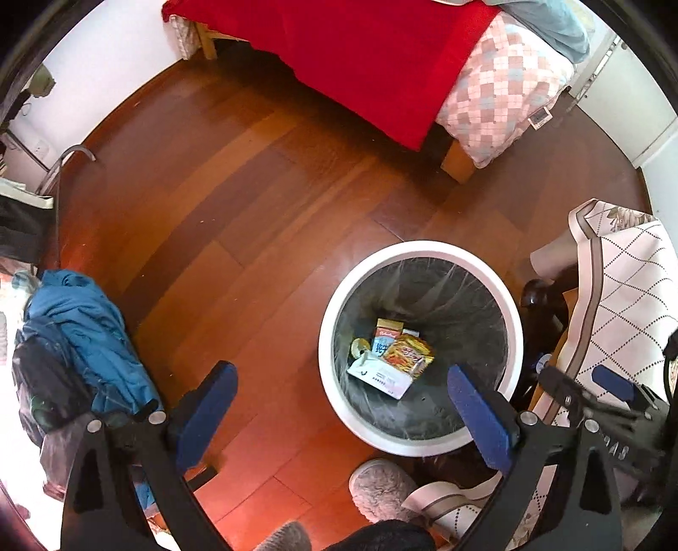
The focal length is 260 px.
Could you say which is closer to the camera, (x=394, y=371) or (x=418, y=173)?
(x=394, y=371)

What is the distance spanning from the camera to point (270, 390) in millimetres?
501

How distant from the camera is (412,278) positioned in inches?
14.21

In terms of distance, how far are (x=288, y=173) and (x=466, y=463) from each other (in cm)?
77.4

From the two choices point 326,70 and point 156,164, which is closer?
point 326,70

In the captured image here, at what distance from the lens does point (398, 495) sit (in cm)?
37.5

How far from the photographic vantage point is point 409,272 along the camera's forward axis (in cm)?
34.0

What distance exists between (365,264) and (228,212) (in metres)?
0.471

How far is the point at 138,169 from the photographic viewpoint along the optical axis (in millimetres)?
632

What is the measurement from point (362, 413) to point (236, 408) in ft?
1.135

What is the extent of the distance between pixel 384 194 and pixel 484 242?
0.961 ft

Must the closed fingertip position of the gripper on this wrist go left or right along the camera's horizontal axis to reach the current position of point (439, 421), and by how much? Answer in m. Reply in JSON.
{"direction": "right", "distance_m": 0.129}

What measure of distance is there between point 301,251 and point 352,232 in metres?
0.125

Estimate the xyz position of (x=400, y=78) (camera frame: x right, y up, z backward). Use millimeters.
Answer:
(128, 457, -420)

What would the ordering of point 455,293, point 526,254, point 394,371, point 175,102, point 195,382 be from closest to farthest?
point 455,293 < point 394,371 < point 195,382 < point 526,254 < point 175,102

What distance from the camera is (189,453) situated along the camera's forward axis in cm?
6.2

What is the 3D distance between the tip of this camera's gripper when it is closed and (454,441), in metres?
0.219

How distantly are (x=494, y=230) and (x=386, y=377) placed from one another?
0.500 meters

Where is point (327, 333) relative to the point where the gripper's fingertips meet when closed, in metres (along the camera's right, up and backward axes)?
(-0.014, -0.012, -0.135)

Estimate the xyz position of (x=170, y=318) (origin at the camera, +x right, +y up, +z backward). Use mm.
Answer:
(-411, -72, -524)

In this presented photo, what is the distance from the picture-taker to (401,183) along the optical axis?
63.4 cm

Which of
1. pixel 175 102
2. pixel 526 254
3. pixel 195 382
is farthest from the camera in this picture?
pixel 175 102

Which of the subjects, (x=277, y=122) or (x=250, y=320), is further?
(x=277, y=122)

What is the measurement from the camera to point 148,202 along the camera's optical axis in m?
0.600

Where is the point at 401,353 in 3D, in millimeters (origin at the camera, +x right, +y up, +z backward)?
(105, -115, -441)

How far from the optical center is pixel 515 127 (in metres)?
0.339

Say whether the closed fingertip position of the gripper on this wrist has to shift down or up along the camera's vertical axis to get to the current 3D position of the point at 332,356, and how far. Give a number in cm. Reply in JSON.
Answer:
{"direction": "down", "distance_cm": 3.6}
